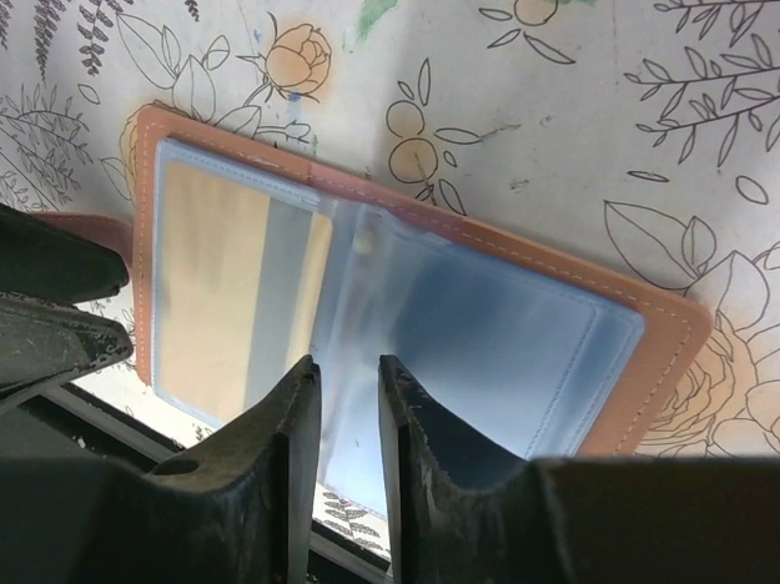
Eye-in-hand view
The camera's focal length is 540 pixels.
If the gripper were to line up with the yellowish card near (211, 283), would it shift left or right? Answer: left
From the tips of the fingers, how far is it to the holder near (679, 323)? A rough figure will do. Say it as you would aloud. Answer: eight centimetres
